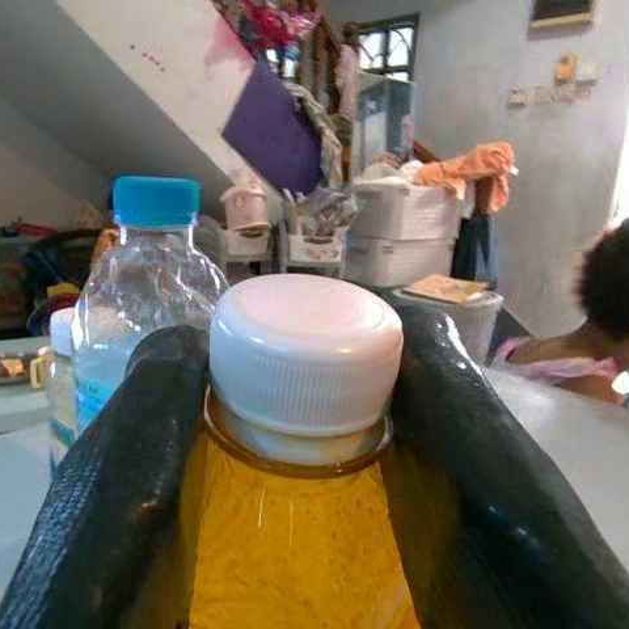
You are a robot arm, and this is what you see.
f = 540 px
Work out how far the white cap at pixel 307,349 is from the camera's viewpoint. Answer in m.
approximately 0.067 m

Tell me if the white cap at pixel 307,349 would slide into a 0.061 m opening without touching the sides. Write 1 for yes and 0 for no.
1

